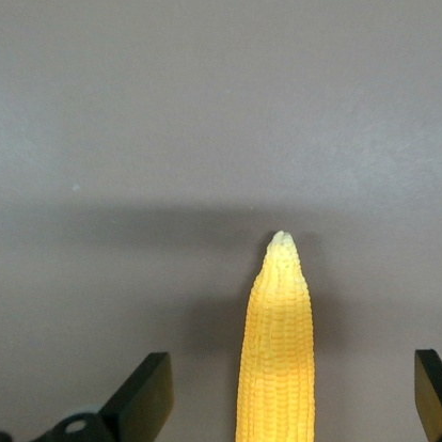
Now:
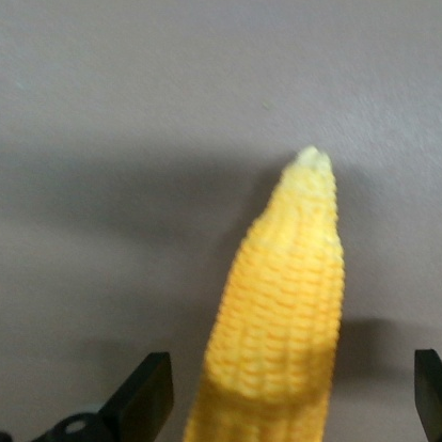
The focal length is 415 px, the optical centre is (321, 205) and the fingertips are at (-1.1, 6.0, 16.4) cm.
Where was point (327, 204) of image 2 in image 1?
[293, 261]
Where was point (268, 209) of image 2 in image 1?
[261, 270]
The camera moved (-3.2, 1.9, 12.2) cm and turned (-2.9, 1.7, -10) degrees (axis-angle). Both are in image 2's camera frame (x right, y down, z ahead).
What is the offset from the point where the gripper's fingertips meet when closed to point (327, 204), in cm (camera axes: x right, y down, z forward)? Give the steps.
Same point in image 1: (293, 261)
Lens distortion: small
With the camera's turn undone = (293, 261) rotated by (2.9, -1.7, 10) degrees = (273, 233)
Disparity in x = 273 - 327 = -54 px
Pixels from centre = 273 - 321 = -48 px
Depth = (focal length · move right - pixels from centre · move ahead) / disparity = (415 · (-3.2) - (-48) · 12.2) / (-54) = (-1328 - (-585.6)) / (-54) = -742.4 / (-54) = 13.7 cm
Right of the camera = (x - centre x) · depth / focal length = (327 - 321) · 13.7 / 415 = 0.2 cm
Down from the camera = (y - centre y) · depth / focal length = (204 - 205) · 13.7 / 415 = 0.0 cm
From the fingertips = (right, down, depth) - fingertips = (0.2, 0.0, 13.7) - (-1.1, 6.0, 16.4) = (1.3, -6.0, -2.7) cm
Between the fingers? no
